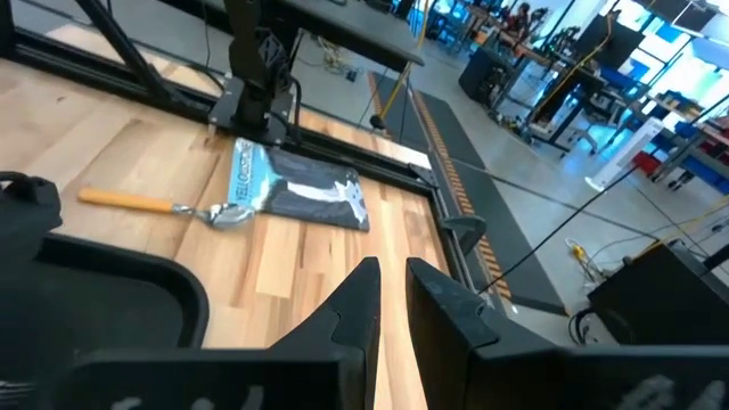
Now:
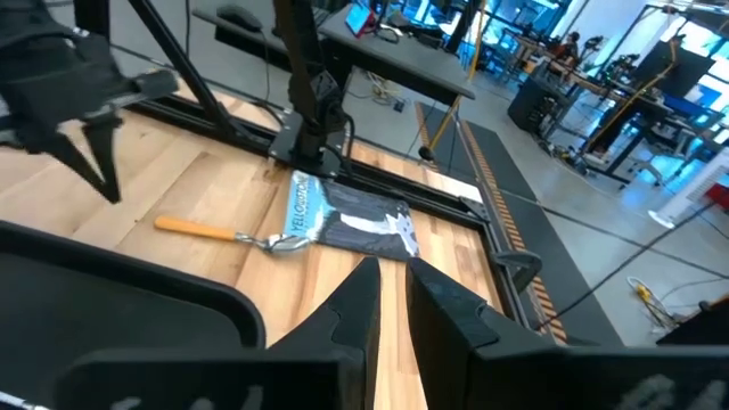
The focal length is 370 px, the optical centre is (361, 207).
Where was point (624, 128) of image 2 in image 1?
[566, 98]
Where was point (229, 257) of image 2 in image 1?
[167, 230]
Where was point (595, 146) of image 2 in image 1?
[539, 116]
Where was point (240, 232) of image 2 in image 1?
[179, 204]
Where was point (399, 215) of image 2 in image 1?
[348, 183]
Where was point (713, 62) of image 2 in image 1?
[643, 36]
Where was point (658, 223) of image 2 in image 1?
[592, 188]
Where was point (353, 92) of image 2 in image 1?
[304, 59]
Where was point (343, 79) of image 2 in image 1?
[290, 42]
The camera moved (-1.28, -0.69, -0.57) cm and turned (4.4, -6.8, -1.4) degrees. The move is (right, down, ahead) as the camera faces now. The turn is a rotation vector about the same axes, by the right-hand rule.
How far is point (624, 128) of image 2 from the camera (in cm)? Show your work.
Same point in image 1: (566, 98)
Lens distortion: small
With the camera's turn undone = (566, 98) rotated by (-4.4, 6.8, 1.4) degrees = (625, 127)
Disparity in x = 625 - 624 = 1 px, too small to triangulate
Depth ≈ 401.2 cm
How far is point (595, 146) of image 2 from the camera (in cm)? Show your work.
Same point in image 1: (539, 116)
Lens distortion: small
With the camera's turn undone = (539, 116) rotated by (-4.4, 6.8, 1.4) degrees = (595, 146)
Disparity in x = 595 - 595 = 0 px, too small to triangulate
Depth ≈ 415.7 cm
